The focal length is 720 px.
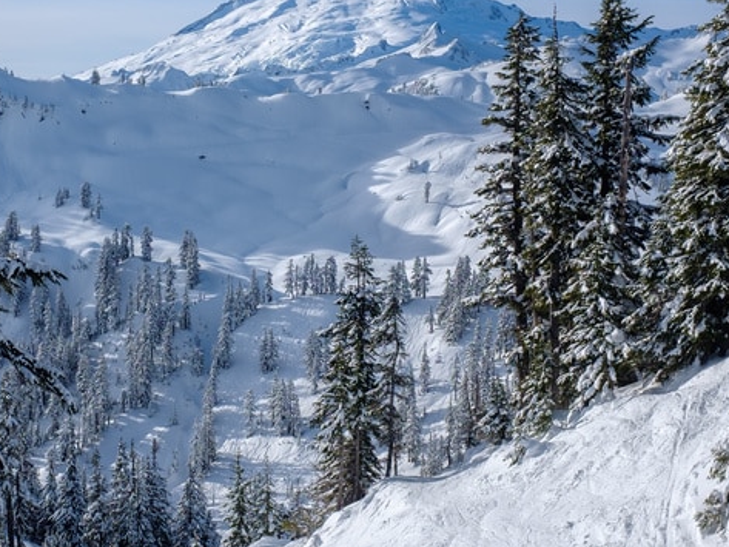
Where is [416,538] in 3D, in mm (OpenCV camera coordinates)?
(1366, 7629, 22163)

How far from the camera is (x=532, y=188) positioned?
28.3 meters

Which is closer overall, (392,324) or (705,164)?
(705,164)

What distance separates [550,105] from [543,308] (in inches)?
304

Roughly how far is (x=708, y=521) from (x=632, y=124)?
15576 millimetres

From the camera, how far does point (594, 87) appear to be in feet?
97.8

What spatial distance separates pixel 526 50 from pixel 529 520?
17.2 m

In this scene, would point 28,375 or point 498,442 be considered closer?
point 28,375

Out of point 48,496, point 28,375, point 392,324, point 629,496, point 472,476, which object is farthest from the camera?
point 48,496

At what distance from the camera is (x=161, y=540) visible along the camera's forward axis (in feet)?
191

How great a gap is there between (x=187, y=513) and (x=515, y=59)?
49.9m

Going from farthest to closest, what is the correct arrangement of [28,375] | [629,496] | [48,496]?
[48,496]
[629,496]
[28,375]

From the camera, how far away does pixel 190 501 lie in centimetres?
6334

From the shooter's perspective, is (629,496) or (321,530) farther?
(321,530)

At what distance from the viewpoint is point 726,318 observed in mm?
24484

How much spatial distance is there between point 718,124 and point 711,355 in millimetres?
7534

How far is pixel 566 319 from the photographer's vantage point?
96.2 ft

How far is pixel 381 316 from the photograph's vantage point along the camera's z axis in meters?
37.3

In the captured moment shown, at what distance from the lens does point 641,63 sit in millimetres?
28375

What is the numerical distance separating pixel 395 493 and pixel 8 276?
709 inches

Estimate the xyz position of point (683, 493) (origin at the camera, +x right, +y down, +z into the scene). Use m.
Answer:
(7.43, 5.19, 19.27)

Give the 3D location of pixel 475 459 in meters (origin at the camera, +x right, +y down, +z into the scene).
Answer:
(4.07, 7.12, 29.65)

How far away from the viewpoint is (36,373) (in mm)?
11438
